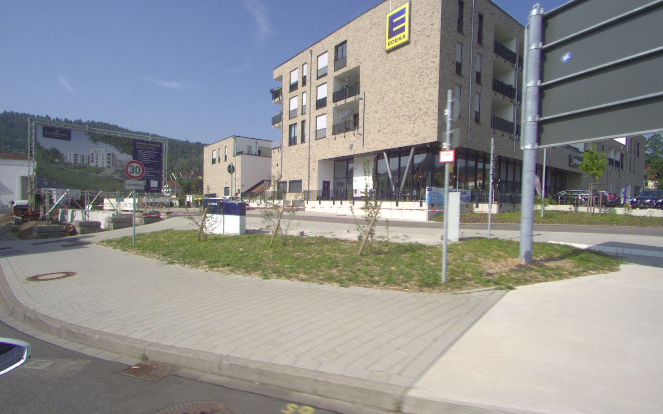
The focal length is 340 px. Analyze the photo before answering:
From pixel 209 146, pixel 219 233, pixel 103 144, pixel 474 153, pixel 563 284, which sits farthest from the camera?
pixel 209 146

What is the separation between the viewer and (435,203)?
2162 cm

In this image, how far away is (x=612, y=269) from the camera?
781 cm

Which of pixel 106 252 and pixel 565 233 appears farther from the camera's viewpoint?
pixel 565 233

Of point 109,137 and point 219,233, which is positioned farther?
point 109,137

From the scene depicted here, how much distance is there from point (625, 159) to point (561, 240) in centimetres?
6148

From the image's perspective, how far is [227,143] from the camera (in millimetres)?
57085

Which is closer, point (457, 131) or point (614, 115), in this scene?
point (457, 131)

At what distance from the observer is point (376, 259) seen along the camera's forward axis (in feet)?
24.7

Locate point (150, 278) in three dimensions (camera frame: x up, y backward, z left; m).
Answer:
(-1.16, -6.25, 3.36)

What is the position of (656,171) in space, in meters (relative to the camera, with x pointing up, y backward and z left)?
(9.46, -79.90, -76.53)

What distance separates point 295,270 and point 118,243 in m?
8.46

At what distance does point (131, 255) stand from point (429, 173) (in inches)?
913

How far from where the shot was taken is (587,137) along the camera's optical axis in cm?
693

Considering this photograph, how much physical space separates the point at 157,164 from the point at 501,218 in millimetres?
21549

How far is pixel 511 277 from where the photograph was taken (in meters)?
6.56

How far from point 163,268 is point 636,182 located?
80750mm

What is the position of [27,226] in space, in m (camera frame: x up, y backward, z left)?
(-0.85, -22.91, 20.60)

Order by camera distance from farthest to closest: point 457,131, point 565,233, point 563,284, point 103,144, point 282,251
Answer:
point 103,144, point 565,233, point 282,251, point 563,284, point 457,131

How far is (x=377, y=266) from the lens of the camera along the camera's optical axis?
23.1 ft

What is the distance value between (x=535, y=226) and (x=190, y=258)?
8053 mm

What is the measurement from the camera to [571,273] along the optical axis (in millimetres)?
7193

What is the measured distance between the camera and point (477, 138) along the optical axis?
91.2 ft
